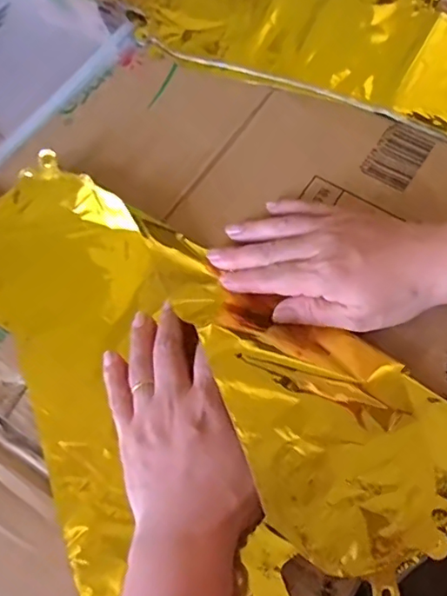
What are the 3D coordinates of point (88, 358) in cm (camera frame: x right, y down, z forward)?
(-8.8, 4.2, 39.0)

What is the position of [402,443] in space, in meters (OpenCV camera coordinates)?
(0.109, 0.089, 0.317)

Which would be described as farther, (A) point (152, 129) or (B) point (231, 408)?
(A) point (152, 129)

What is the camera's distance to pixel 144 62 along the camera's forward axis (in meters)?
0.50

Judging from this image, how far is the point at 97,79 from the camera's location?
50.4cm

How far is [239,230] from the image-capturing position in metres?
0.40

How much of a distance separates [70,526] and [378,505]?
0.604 feet

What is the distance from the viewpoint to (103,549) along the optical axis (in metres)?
0.33

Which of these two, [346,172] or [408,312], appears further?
[346,172]

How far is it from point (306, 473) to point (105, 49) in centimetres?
41.3

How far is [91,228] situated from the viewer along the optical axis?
42.4 cm

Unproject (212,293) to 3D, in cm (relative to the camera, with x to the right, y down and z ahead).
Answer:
(-0.5, -0.3, 38.6)

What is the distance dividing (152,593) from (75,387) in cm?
15.5

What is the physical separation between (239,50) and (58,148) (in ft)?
0.57

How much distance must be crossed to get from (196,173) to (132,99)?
9.7 centimetres

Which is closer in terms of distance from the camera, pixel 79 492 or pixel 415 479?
pixel 415 479

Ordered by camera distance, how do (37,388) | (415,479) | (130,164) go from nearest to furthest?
(415,479), (37,388), (130,164)

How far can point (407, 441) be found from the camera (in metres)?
0.32

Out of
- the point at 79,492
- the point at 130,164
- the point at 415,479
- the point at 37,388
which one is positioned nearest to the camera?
the point at 415,479

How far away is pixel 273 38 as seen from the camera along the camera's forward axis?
0.48m

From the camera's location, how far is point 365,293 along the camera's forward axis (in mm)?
330

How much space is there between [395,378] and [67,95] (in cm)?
36.7

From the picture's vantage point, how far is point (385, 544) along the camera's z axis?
299 mm
